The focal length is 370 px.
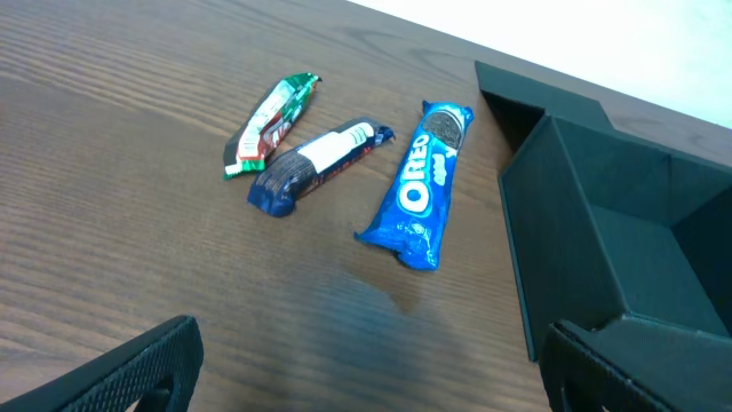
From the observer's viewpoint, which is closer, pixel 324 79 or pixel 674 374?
pixel 674 374

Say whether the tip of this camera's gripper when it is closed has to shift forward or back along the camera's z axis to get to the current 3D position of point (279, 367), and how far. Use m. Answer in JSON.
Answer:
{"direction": "forward", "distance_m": 0.108}

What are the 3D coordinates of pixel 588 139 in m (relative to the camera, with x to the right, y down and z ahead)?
(0.188, -0.058, 0.316)

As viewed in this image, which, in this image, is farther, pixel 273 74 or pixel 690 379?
pixel 273 74

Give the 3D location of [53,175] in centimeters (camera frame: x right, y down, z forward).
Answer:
(-20.5, -2.0, 23.8)

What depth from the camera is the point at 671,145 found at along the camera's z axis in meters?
0.526

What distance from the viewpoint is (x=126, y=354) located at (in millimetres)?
71

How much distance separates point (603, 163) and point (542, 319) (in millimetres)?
172

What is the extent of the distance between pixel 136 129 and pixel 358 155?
172 millimetres

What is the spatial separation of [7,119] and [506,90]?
1.632ft

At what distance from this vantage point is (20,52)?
0.982 feet

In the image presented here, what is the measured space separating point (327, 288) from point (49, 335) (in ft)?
0.475

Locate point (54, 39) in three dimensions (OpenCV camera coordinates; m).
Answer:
(-0.274, -0.145, 0.320)

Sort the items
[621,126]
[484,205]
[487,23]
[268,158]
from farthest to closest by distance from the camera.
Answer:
[487,23] > [621,126] > [484,205] > [268,158]

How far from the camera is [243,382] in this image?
0.635ft

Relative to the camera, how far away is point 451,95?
1.452ft

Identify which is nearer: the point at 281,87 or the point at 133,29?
the point at 281,87

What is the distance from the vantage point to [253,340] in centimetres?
20.8

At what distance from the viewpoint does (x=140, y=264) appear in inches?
8.57

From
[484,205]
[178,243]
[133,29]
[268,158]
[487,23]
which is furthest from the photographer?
[487,23]

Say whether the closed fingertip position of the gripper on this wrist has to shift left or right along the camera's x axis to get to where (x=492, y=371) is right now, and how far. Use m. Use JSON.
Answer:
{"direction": "right", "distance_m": 0.079}

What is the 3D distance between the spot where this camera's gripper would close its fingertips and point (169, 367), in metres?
0.045

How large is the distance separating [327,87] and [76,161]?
0.741 feet

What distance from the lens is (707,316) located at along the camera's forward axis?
31.7 cm

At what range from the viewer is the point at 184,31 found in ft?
1.247

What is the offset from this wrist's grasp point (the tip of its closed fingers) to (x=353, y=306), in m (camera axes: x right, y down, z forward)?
(-0.009, 0.030, 0.142)

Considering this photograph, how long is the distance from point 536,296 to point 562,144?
115 millimetres
